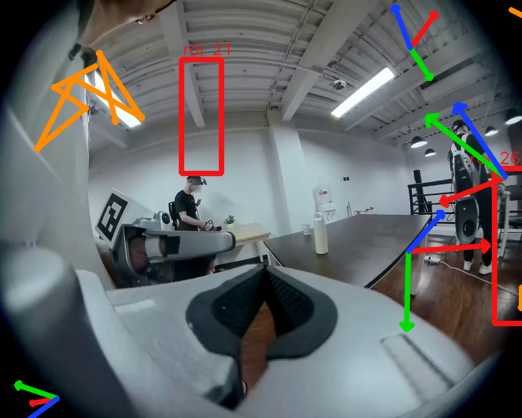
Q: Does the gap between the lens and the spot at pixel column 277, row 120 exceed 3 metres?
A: nope
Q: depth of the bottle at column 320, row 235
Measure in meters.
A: 0.53
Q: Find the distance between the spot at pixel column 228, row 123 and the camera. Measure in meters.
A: 1.92
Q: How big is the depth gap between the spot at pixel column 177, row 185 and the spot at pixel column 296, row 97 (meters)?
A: 0.38
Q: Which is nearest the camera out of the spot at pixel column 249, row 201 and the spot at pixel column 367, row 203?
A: spot at pixel column 249, row 201
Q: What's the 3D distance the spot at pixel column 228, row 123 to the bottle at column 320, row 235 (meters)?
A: 2.34
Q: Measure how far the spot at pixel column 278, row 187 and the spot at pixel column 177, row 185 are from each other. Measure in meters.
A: 1.77
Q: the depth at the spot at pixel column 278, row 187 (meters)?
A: 2.18
